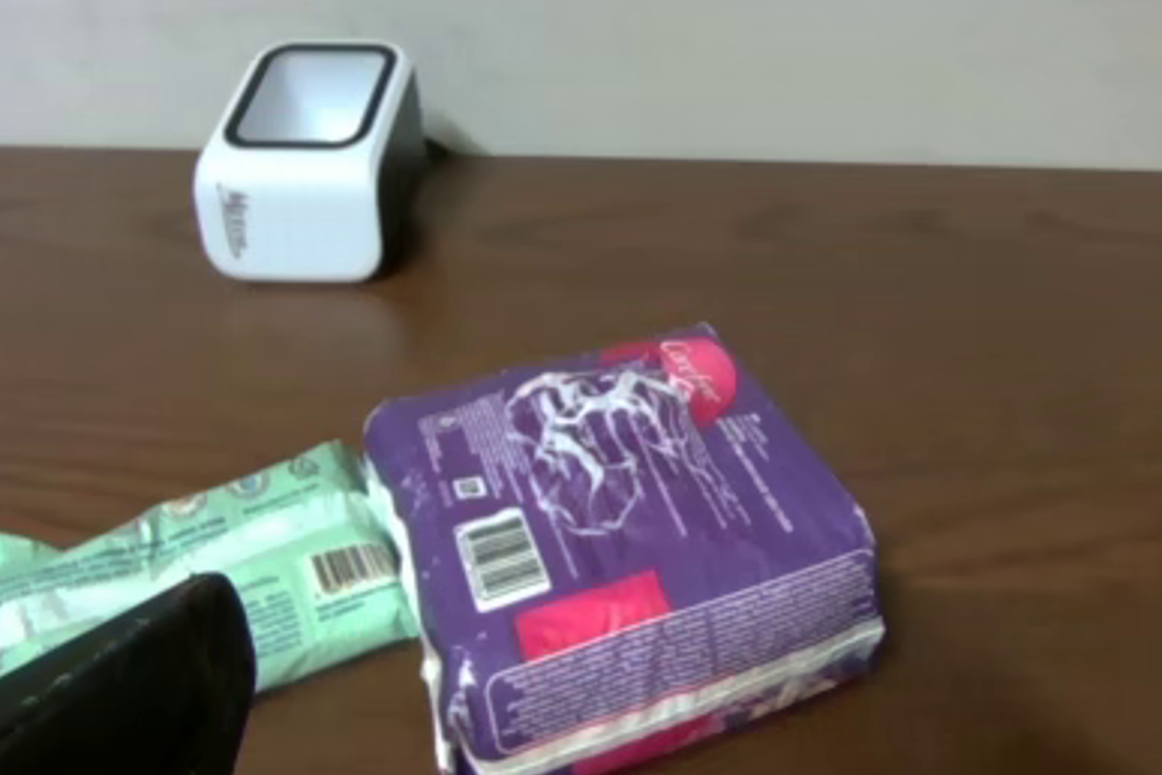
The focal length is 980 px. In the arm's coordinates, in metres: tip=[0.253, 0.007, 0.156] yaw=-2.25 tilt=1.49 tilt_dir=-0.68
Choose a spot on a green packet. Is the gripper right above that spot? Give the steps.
Green packet: pixel (286, 527)
Going straight down, the gripper lands: below the picture
Gap right in the picture ≈ -0.132 m
Gap up in the picture ≈ 0.151 m
Picture right, in the arm's axes = (cos(yaw), sin(yaw)) = (cos(-2.25), sin(-2.25)) = (-0.628, -0.778)
Picture up, in the arm's axes = (-sin(yaw), cos(yaw)) = (0.778, -0.628)
Move = gap right * picture right + gap up * picture up = -0.132 * (-0.628, -0.778) + 0.151 * (0.778, -0.628) = (0.200, 0.008) m
Goal = tip + move = (0.253, 0.007) + (0.200, 0.008) = (0.453, 0.015) m
Distance to move = sqrt(0.200^2 + 0.008^2) = 0.200 m
Lined up (within 0.02 m)? 0.200 >= 0.02, so no
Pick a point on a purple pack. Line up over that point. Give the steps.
Purple pack: pixel (638, 557)
Going straight down, the gripper lands: below the picture
Gap right in the picture ≈ -0.023 m
Gap up in the picture ≈ 0.113 m
Picture right, in the arm's axes = (cos(yaw), sin(yaw)) = (cos(-2.25), sin(-2.25)) = (-0.628, -0.778)
Picture up, in the arm's axes = (-sin(yaw), cos(yaw)) = (0.778, -0.628)
Move = gap right * picture right + gap up * picture up = -0.023 * (-0.628, -0.778) + 0.113 * (0.778, -0.628) = (0.102, -0.053) m
Goal = tip + move = (0.253, 0.007) + (0.102, -0.053) = (0.355, -0.046) m
Distance to move = sqrt(0.102^2 + (-0.053)^2) = 0.115 m
Lined up before the move (within 0.02 m)? 0.115 >= 0.02, so no
